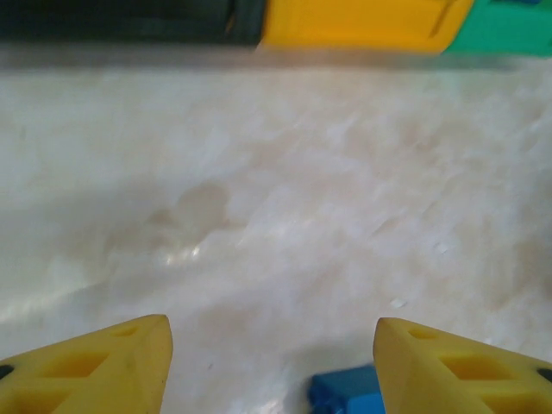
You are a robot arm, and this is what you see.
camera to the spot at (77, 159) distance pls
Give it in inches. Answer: about 5.7 in
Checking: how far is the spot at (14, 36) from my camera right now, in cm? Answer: about 11.7 cm
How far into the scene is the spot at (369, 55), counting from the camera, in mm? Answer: about 218 mm
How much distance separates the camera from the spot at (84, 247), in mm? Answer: about 143 mm
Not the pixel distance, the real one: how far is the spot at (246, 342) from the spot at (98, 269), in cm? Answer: about 7.5 cm
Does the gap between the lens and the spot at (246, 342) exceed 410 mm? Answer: no
